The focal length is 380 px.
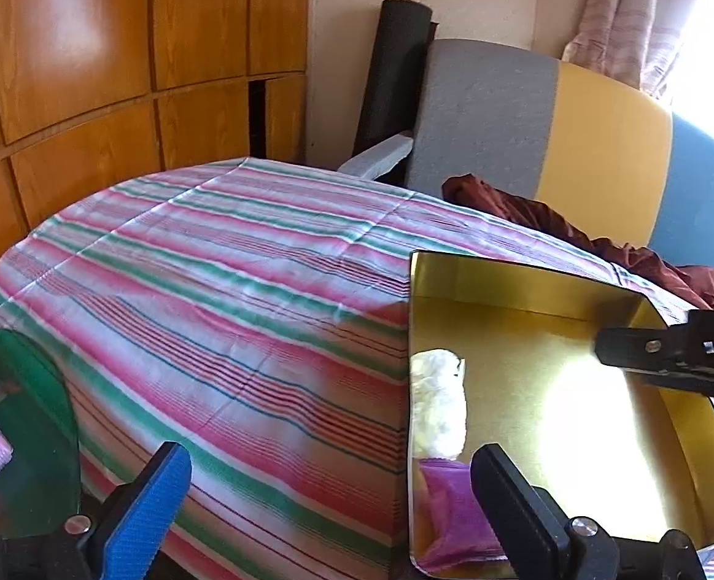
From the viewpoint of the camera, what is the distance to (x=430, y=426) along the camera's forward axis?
0.673 ft

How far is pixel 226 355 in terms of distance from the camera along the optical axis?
0.931 ft

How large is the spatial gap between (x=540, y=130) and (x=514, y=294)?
0.790 m

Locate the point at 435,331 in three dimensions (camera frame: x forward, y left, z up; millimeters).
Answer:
(325, -69, -35)

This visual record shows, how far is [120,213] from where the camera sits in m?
0.507

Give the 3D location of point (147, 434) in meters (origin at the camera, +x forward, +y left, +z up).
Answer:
(0.209, 0.139, -0.093)

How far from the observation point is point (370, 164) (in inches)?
30.77

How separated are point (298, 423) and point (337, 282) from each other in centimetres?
17.3

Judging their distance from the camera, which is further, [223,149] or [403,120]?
[403,120]

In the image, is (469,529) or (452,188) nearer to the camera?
(469,529)

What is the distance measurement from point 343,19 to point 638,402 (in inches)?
56.97

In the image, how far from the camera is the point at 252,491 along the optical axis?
0.190 meters

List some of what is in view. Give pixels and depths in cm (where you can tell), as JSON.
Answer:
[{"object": "colour-block chair", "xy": [578, 136], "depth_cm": 85.6}, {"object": "green glass side table", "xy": [44, 412]}]

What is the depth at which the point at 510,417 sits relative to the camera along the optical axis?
0.830 ft

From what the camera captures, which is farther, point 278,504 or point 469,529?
point 278,504

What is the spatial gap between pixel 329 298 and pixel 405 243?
0.147 metres

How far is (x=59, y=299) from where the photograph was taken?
1.063 feet

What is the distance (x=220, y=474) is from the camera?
0.643 feet
